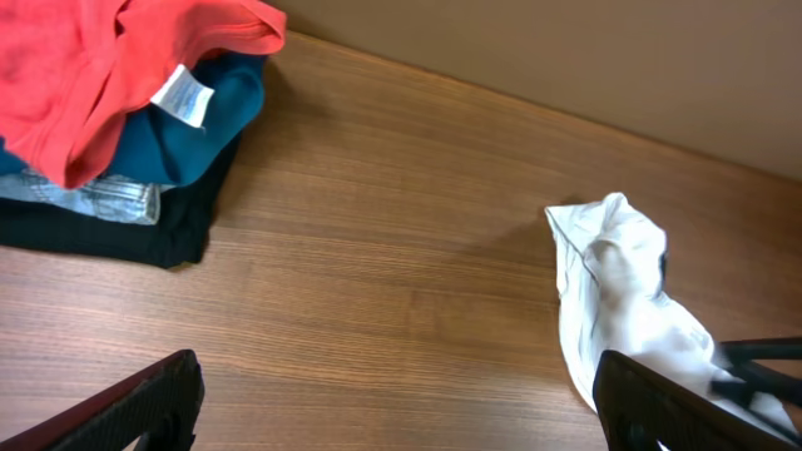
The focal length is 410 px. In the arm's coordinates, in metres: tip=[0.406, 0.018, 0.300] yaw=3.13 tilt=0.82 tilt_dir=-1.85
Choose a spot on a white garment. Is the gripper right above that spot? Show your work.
White garment: at (622, 246)
Spot straight below the gripper: (308, 363)
Offset right in the image ≈ 0.298 m
Offset up in the image ≈ 0.117 m
Image right, in the arm's axes = (cos(yaw), sin(yaw)) = (cos(3.13), sin(3.13)) = (-1.000, 0.012)
Image up, in the arm's axes = (-sin(yaw), cos(yaw)) = (-0.012, -1.000)
Move = offset right × image right + offset up × image up = 0.298 × (-1.000, 0.012) + 0.117 × (-0.012, -1.000) = (-0.299, -0.113) m
New position = tip + move = (0.406, 0.018) + (-0.299, -0.113) = (0.107, -0.095) m
Length of the move = √((-0.299)² + (-0.113)²) = 0.320 m
Lined up (within 0.02 m)? 0.320 ≥ 0.02, so no
